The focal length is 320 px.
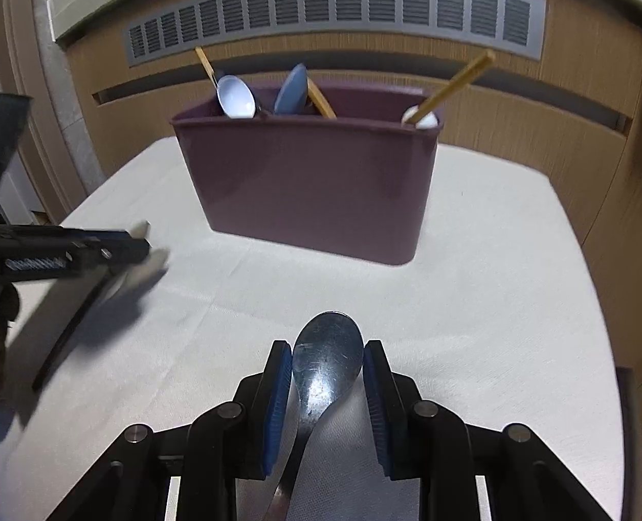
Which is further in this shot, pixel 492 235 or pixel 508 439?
pixel 492 235

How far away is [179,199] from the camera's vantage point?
0.309 meters

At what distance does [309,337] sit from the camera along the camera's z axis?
0.410 ft

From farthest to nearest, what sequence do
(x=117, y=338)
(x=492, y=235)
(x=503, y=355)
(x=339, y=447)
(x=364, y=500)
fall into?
(x=492, y=235) > (x=117, y=338) > (x=503, y=355) > (x=339, y=447) > (x=364, y=500)

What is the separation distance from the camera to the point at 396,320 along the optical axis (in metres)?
0.186

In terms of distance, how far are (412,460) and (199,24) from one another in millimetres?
487

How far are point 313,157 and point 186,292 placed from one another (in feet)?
0.427

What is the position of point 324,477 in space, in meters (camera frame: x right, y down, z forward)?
(0.001, 0.103, 0.123)

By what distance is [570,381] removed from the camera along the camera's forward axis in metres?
0.139

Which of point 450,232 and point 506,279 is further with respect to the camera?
point 450,232

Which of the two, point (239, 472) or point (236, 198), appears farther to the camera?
point (236, 198)

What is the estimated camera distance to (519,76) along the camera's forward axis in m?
0.258

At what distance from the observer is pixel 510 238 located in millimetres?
233

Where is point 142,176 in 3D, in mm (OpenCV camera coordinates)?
(-240, -114, 364)

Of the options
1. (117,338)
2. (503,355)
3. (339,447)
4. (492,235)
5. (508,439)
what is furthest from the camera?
(492,235)

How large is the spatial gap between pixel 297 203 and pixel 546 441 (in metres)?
0.214

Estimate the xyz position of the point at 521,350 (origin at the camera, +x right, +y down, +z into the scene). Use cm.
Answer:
(12.4, 5.5, 16.0)

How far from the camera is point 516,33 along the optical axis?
0.223 m

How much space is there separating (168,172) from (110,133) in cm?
30.2

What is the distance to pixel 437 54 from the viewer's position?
0.279 metres

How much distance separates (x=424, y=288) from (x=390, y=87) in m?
0.149

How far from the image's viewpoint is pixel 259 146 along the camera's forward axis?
18.3 centimetres

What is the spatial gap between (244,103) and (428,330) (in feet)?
0.701
